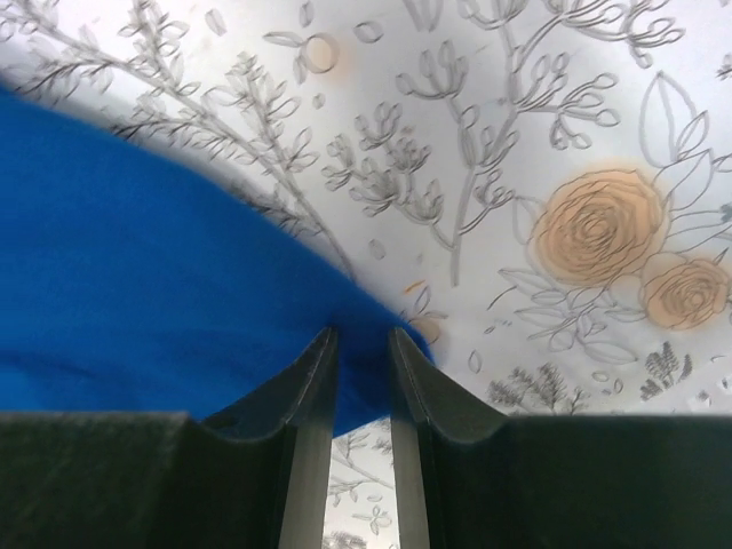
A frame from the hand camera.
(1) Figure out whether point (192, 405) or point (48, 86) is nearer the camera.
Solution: Point (48, 86).
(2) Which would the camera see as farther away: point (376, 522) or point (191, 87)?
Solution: Point (376, 522).
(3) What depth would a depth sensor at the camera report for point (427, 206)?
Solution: ~137 mm.
